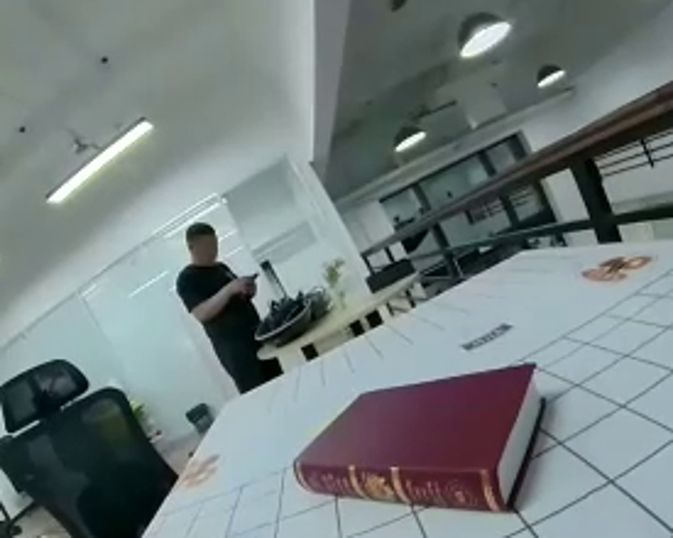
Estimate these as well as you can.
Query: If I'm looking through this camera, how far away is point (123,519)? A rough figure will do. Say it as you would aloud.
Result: Eighty-four centimetres
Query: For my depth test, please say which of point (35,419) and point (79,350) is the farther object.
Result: Point (79,350)
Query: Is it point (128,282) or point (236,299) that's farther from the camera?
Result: Point (128,282)
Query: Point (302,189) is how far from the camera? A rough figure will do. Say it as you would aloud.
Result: Four hundred thirty-five centimetres
